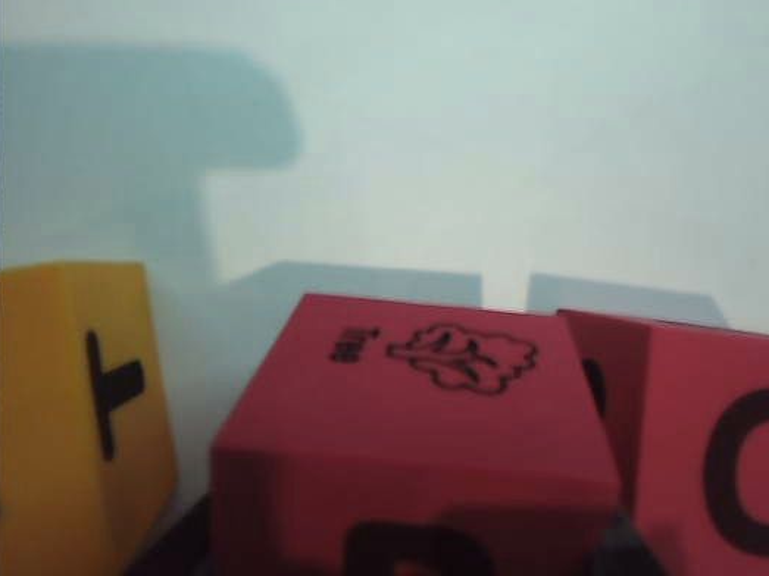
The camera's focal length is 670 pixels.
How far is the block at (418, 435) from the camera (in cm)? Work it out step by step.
True size ≈ 5.0 cm
Opposite edges: (218, 435), (605, 435)
Size in the image = 605 - 218 = 387 px
Depth = focal length × true size / size in the image = 670 × 5.0 / 387 = 8.7 cm
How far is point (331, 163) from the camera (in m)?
0.163
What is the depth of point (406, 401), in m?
0.093
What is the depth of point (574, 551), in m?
0.084
